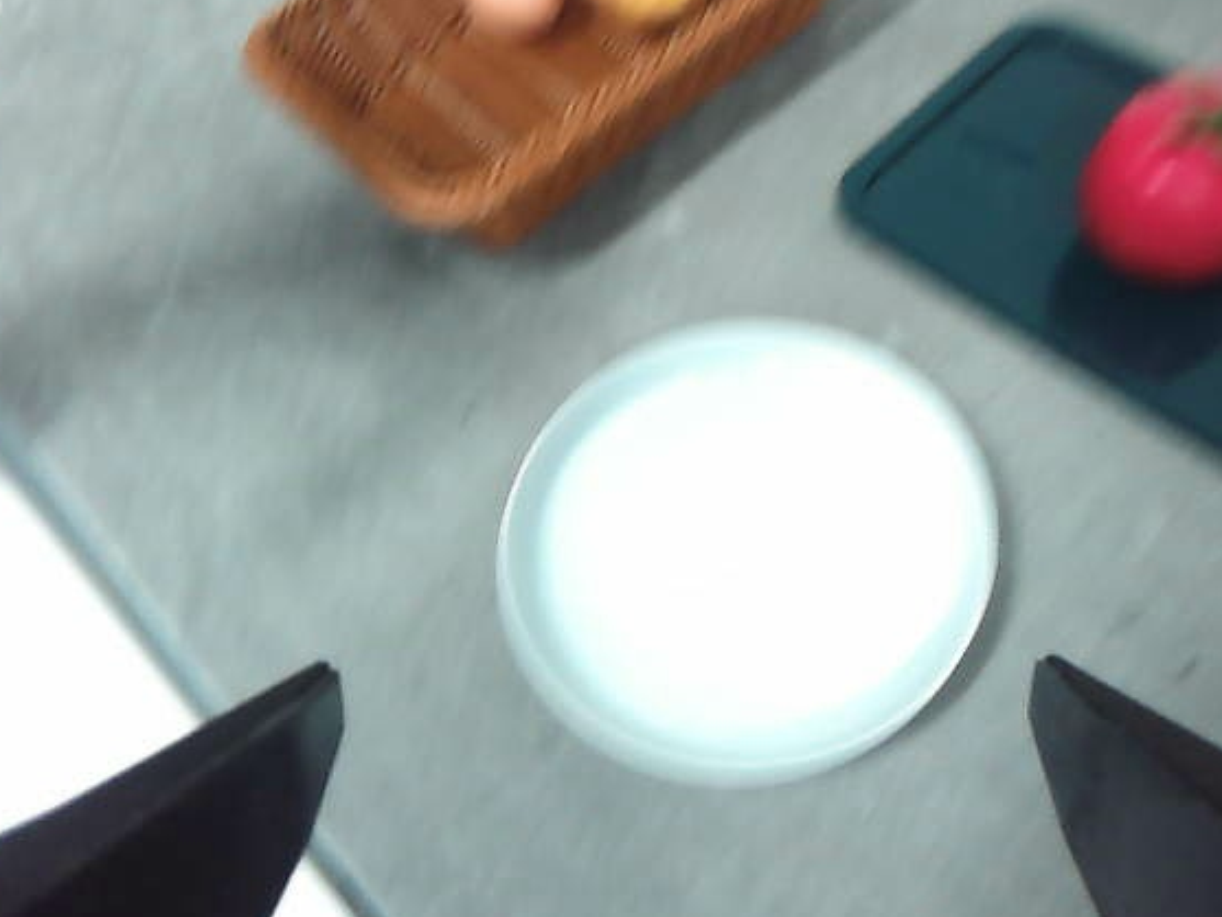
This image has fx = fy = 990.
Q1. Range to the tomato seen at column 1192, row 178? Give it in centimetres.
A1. Approx. 36.1 centimetres.

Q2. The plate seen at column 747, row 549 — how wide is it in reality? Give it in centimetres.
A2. Approx. 18.8 centimetres.

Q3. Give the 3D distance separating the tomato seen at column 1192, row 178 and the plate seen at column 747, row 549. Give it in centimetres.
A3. Approx. 21.2 centimetres.

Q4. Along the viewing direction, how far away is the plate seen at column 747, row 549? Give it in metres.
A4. Approx. 0.385 metres.

